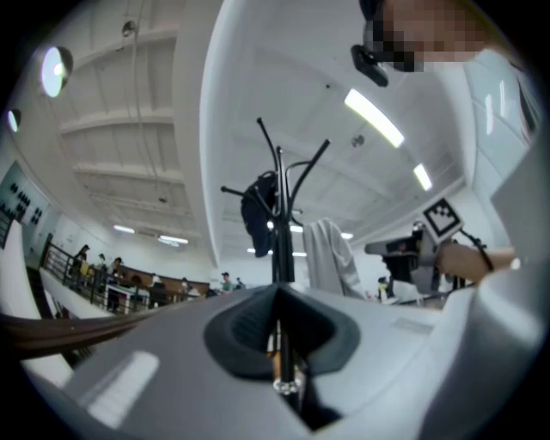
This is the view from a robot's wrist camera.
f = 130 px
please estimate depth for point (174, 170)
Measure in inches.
About 105.1 inches
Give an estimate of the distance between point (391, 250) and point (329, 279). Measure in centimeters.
About 13.9 centimeters
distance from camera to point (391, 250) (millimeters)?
About 189 millimeters
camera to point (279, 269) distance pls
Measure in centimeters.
About 27.6 centimeters
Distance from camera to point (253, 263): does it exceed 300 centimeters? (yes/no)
Yes
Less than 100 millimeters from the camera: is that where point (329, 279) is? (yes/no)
No
